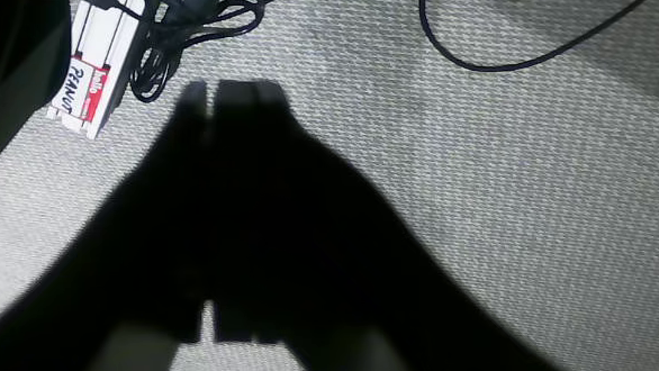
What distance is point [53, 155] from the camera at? 26.9in
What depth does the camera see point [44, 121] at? 25.7in
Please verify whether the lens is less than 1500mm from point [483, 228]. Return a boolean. true
